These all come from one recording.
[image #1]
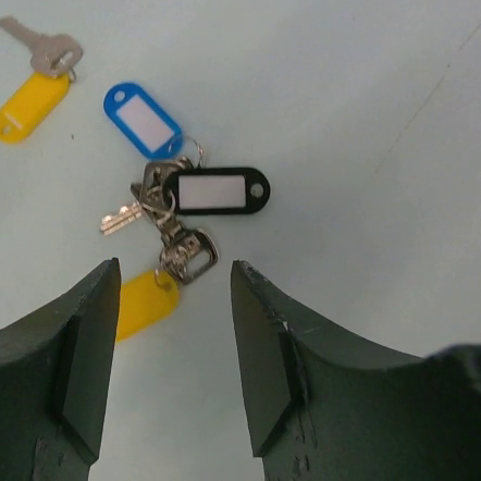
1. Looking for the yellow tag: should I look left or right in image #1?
Left.
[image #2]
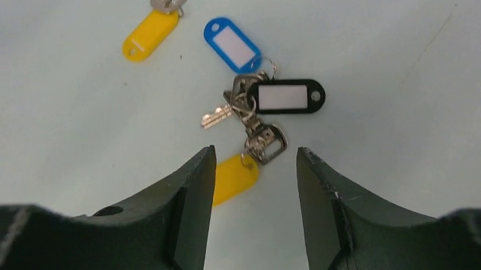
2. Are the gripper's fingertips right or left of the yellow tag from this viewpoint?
Right.
